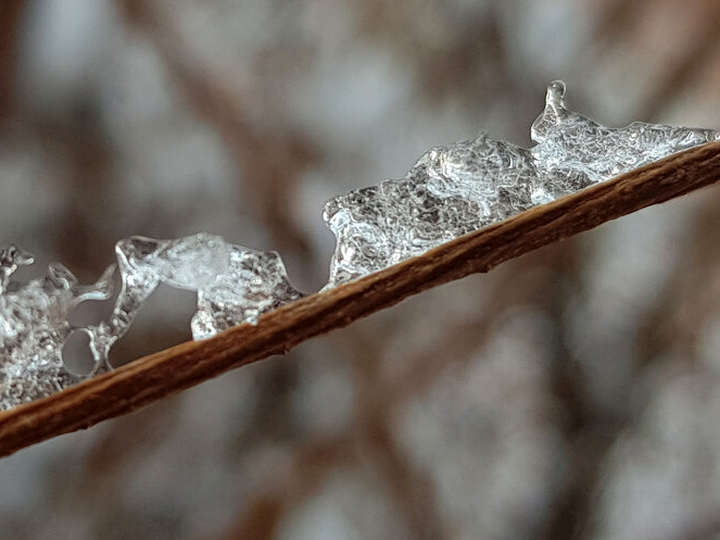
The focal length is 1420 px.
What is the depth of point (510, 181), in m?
0.083
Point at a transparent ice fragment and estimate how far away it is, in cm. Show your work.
Position in the image: (488, 184)
Opposite edges: (336, 234), (715, 133)
Apparent size = √((715 − 336)² + (234 − 133)²) = 392 px
Physical size ≈ 2.3 cm
Depth = focal length × physical size / apparent size = 1420 × 2.3 / 392 = 8.3 cm
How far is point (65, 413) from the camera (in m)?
0.066
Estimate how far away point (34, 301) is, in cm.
8.5
